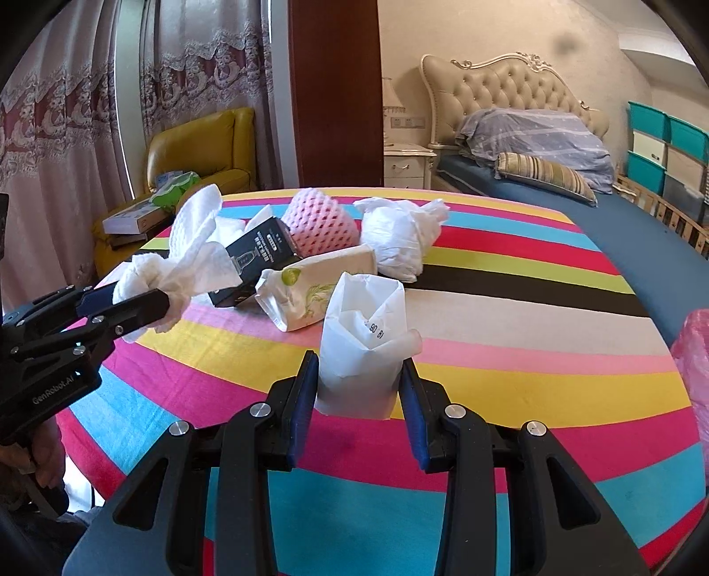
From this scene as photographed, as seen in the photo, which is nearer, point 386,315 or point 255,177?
point 386,315

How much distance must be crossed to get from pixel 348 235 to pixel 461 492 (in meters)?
0.227

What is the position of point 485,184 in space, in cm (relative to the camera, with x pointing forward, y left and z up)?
(116.7, -62.9, 53.5)

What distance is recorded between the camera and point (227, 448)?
5.6cm

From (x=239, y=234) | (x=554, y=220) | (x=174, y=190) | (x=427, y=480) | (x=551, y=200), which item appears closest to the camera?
(x=427, y=480)

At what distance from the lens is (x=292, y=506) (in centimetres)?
10.3

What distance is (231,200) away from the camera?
1.701 feet

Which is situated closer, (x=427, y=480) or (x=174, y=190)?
(x=427, y=480)

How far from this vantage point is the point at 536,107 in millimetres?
1406

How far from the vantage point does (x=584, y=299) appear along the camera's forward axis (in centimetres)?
21.2

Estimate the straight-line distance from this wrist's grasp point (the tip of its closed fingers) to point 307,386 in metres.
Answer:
0.039

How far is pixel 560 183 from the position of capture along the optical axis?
91.0 centimetres

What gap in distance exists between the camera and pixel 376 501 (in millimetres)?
106

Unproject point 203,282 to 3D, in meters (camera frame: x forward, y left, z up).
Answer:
(0.147, 0.093, 0.007)

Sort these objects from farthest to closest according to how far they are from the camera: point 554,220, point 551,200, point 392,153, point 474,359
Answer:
1. point 392,153
2. point 551,200
3. point 554,220
4. point 474,359

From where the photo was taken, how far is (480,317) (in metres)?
0.205

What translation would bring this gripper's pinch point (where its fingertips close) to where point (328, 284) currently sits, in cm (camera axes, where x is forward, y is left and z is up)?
(7.2, 2.3, 4.3)

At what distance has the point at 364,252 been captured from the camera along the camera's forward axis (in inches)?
8.01

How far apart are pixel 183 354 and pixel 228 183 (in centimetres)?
120.1

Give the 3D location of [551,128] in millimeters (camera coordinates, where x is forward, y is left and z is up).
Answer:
(1141, -1212, 1024)

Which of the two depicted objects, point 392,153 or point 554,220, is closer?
point 554,220

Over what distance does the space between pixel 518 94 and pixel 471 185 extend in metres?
1.094

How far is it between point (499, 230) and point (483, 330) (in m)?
0.205

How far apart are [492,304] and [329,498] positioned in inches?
7.64

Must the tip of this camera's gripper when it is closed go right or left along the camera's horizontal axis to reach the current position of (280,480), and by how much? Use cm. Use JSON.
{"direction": "left", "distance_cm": 4.1}

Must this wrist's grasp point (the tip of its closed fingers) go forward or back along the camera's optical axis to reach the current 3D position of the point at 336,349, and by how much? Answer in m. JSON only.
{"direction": "back", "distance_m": 0.045}

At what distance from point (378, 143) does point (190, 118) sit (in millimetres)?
1639
